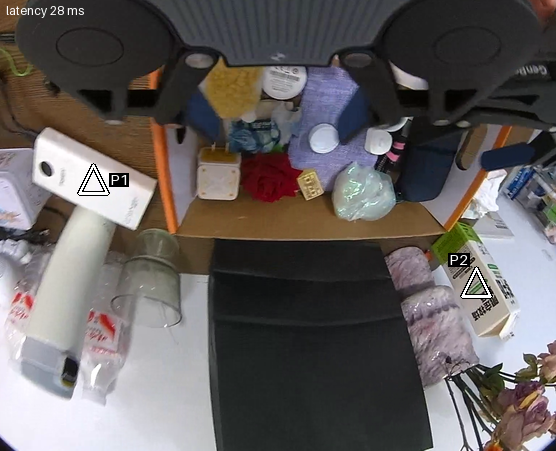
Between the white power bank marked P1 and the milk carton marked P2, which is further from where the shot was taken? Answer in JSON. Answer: {"answer": "milk carton"}
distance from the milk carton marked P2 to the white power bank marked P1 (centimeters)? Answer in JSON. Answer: {"answer_cm": 53.3}
